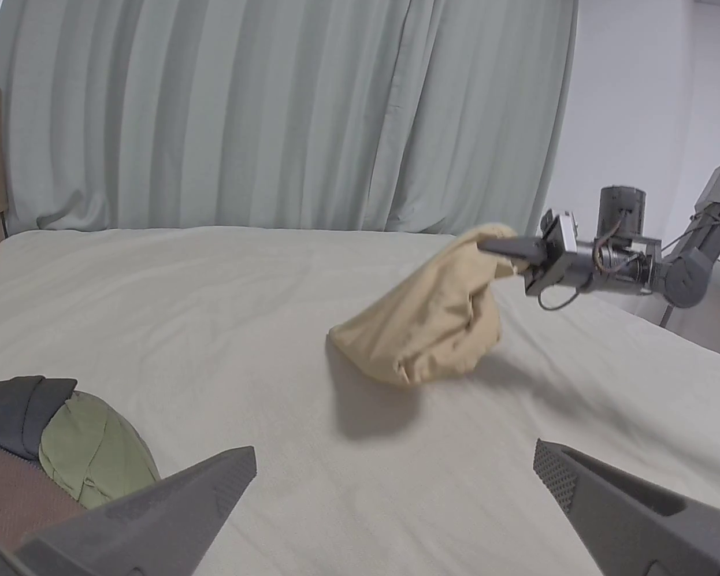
I want the one farther from the camera, pixel (x=416, y=138) or pixel (x=333, y=366). Answer: pixel (x=416, y=138)
Find the distance between pixel (x=274, y=393) and pixel (x=554, y=456). I need it in inches. Leave out the unit. Answer: 11.6
Estimate depth: pixel (x=364, y=436). I need it in inches. Leave out the unit. Answer: 10.9
Work out how far pixel (x=611, y=380) is from the camera's viewpoint. I need it in inches. Leave out the unit. Answer: 15.6
Range to pixel (x=274, y=393), in inches? Leave out the unit. Answer: 12.4
What's the depth of pixel (x=236, y=355) in this frame, in inches? Leave out the unit. Answer: 14.4
How far into the scene is pixel (x=554, y=456), counting from the camera, in inches? Leave out the unit. Answer: 2.7
